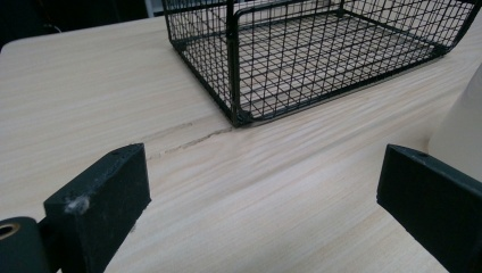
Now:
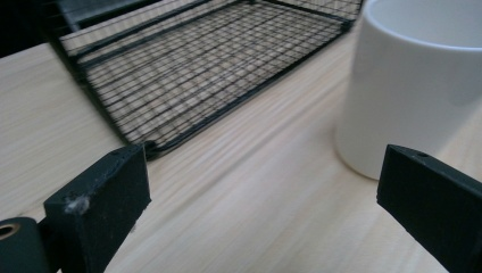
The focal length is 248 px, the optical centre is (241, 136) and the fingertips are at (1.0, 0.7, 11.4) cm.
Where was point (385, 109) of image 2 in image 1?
out of view
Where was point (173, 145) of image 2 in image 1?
[268, 118]
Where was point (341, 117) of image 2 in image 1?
[438, 131]
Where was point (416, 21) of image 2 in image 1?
out of view
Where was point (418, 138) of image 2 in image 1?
out of view
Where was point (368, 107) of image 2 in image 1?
out of view
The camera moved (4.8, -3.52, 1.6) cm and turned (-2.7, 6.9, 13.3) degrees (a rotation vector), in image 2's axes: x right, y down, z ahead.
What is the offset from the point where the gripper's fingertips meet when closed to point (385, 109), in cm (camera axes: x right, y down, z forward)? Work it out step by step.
Match in image 1: out of view, so can't triangulate
Depth by eye ≈ 12.9 cm
Right of the camera = (x - centre x) × depth / focal length = (385 - 241) × 12.9 / 248 = 7.5 cm
Down from the camera = (y - centre y) × depth / focal length = (109 - 136) × 12.9 / 248 = -1.4 cm
From the fingertips = (right, down, depth) - fingertips = (7.5, -1.4, 12.9) - (1.0, 0.7, 11.4) = (6.5, -2.1, 1.5) cm
Between the fingers? no
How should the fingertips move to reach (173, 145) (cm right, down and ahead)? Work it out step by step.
Match in image 1: (268, 118)
Lens distortion: small
Without the rotation = (268, 118) rotated by (2.7, -6.9, -13.3) degrees = (232, 104)
Parallax in x = 232 - 173 = 59 px
Pixels from centre = 232 - 241 = -9 px
Depth = (focal length × move right - pixels from centre × move ahead) / parallax = (248 × 4.8 - (-9) × 1.6) / 59 = (1190.4 - (-14.4)) / 59 = 1204.8 / 59 = 20.4 cm
Right of the camera = (x - centre x) × depth / focal length = (173 - 241) × 20.4 / 248 = -5.6 cm
Down from the camera = (y - centre y) × depth / focal length = (145 - 136) × 20.4 / 248 = 0.7 cm
From the fingertips = (right, down, depth) - fingertips = (-5.6, 0.7, 20.4) - (1.0, 0.7, 11.4) = (-6.6, 0.0, 9.0) cm
Between the fingers? no
